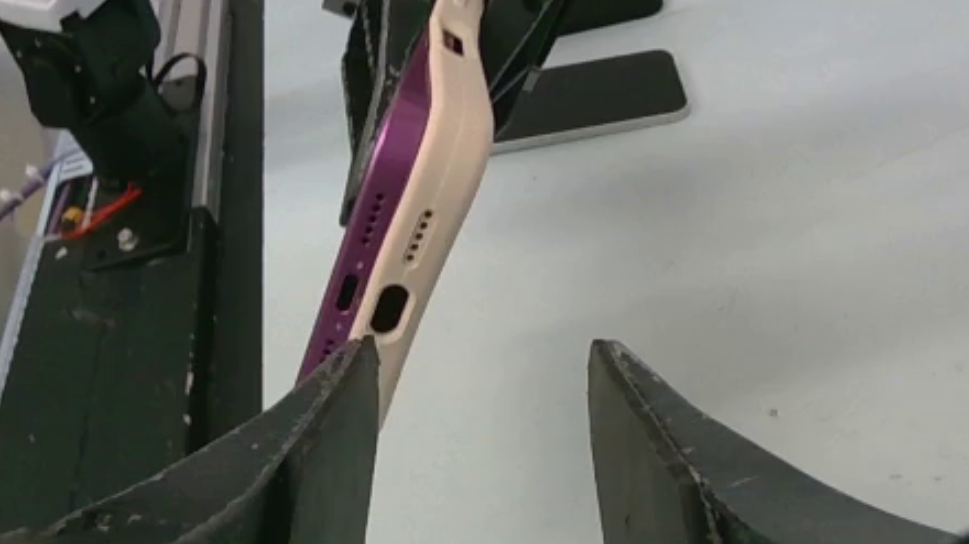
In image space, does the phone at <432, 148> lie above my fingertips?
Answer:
Yes.
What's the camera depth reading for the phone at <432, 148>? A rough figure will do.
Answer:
I'd estimate 15 centimeters.
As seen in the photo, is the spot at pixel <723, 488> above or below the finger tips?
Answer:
The spot at pixel <723, 488> appears below the finger tips in the photo.
